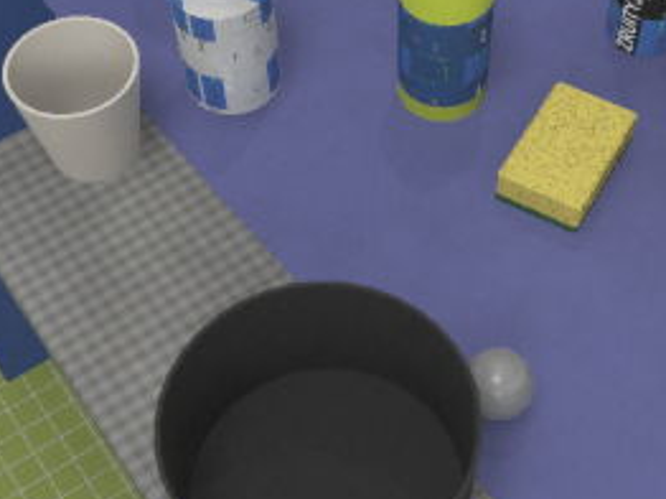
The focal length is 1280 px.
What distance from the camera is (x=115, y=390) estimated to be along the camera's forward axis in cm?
78.4

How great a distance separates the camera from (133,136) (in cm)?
85.9

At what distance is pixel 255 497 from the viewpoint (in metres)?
0.736

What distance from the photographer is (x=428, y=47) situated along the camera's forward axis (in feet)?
2.730

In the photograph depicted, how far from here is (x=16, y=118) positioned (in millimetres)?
1302

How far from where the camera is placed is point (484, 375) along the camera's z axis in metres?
0.733

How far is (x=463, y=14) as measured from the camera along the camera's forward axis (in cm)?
80.5
